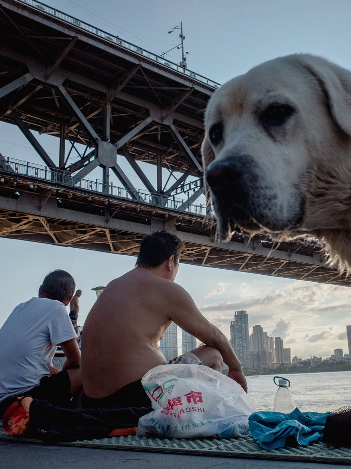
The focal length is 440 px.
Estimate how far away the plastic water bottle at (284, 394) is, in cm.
416.6
